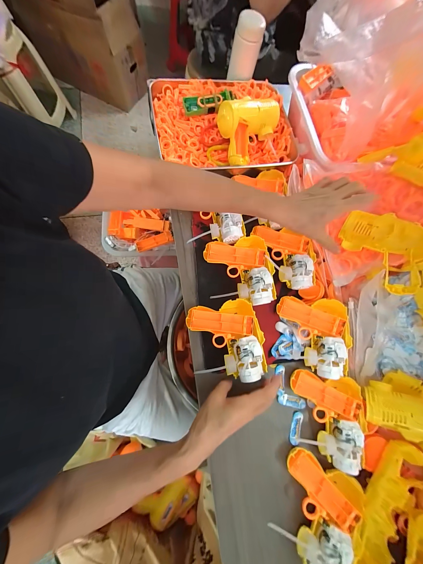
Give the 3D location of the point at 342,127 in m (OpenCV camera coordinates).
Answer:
(0.266, -0.315, 0.406)

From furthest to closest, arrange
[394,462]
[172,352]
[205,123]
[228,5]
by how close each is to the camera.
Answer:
[228,5]
[172,352]
[205,123]
[394,462]

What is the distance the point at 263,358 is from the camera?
340mm

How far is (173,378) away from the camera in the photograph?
0.504m

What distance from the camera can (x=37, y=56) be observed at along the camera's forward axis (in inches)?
36.89

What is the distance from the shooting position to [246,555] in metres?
0.292

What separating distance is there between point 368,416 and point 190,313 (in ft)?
1.161

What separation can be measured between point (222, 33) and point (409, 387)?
1171 mm

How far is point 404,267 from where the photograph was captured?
366 mm

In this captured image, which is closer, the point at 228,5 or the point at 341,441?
the point at 341,441

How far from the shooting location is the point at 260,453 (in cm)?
34.6

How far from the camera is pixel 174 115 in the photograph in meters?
0.426

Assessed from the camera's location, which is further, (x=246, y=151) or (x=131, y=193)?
(x=246, y=151)

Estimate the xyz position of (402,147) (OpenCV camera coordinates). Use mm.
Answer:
(335, -236, 350)

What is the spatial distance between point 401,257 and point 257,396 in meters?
0.351

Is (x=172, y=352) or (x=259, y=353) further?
(x=172, y=352)

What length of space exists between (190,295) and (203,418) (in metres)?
0.198

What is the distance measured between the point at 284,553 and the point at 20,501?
363 millimetres

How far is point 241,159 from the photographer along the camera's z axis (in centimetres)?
40.6

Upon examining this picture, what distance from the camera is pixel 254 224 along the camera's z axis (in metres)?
0.430

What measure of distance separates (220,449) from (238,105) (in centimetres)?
63.6

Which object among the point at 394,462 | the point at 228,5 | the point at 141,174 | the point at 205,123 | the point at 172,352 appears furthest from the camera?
the point at 228,5

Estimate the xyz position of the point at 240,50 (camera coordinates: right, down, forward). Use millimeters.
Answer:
(63, -508, 437)
